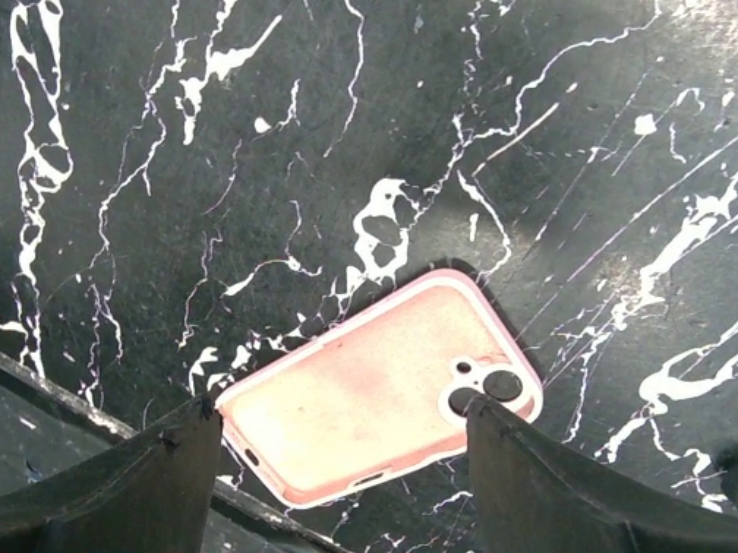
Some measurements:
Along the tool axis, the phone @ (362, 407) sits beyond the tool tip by 6.6 cm.
